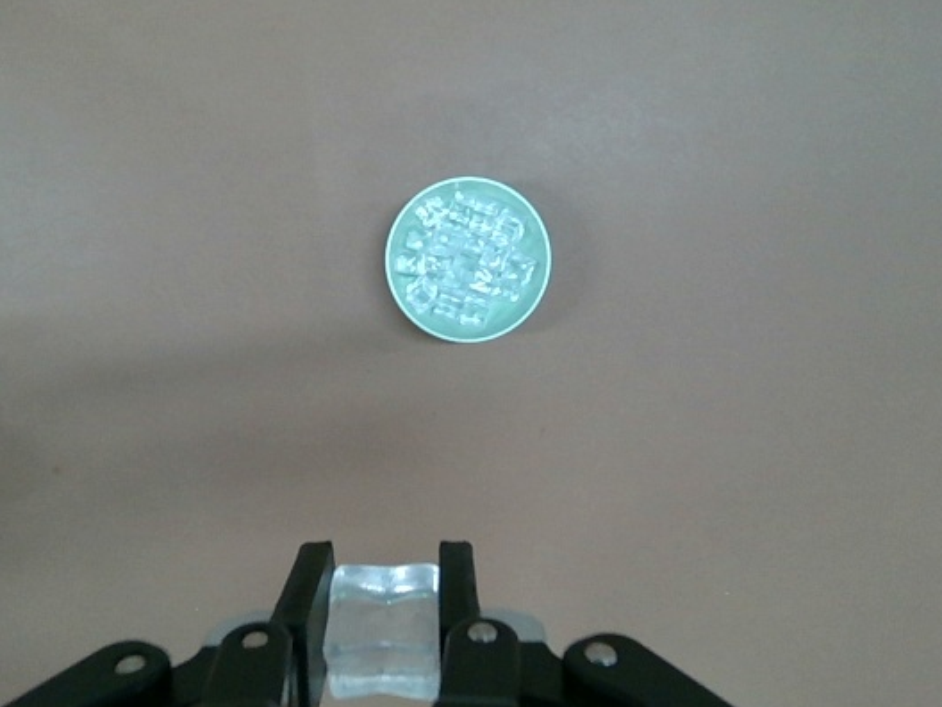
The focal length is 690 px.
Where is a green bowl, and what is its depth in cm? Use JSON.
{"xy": [468, 243], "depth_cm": 58.1}
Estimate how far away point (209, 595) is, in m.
0.676
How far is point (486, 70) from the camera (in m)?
0.589
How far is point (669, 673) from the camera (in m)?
0.103
